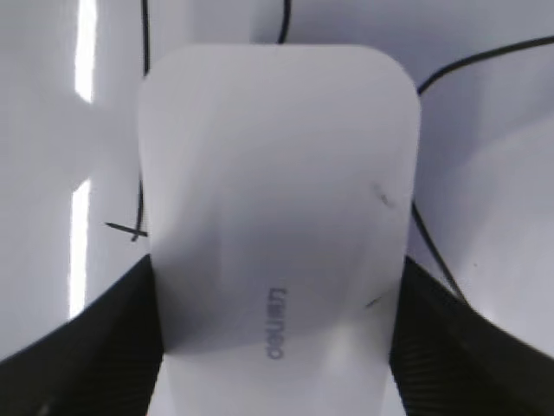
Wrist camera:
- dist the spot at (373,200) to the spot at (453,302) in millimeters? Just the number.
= 27
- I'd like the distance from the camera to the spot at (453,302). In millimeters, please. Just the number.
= 90
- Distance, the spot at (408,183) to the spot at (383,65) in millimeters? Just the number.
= 26
